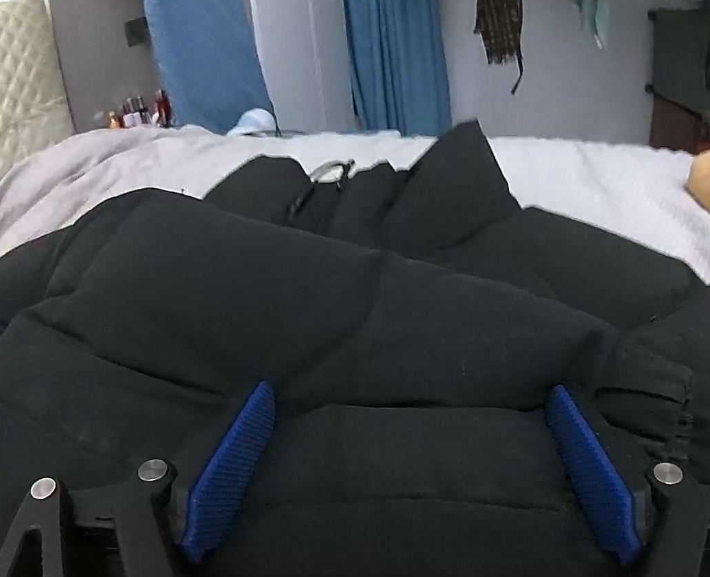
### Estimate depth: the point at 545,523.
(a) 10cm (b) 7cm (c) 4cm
b

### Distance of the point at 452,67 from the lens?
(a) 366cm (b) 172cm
b

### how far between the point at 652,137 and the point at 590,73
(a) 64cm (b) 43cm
b

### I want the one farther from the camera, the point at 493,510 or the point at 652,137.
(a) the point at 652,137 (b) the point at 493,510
a

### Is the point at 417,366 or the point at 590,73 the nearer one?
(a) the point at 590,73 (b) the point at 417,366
b

